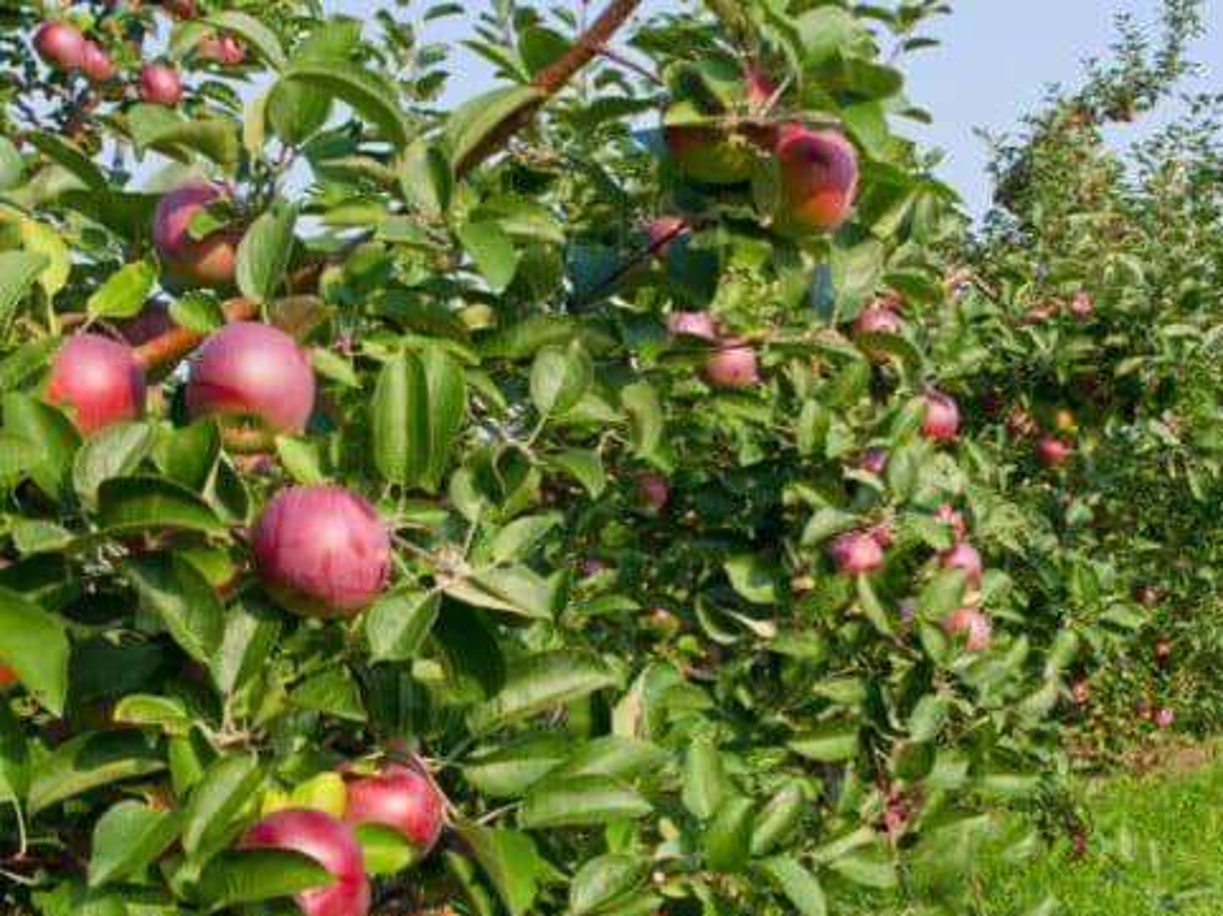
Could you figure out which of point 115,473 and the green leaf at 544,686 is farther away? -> The green leaf at 544,686.
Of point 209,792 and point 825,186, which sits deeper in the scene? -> Point 825,186.
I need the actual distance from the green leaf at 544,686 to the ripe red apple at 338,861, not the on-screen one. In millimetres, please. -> Approximately 187 mm.
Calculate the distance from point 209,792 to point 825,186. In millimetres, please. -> Approximately 488 mm.
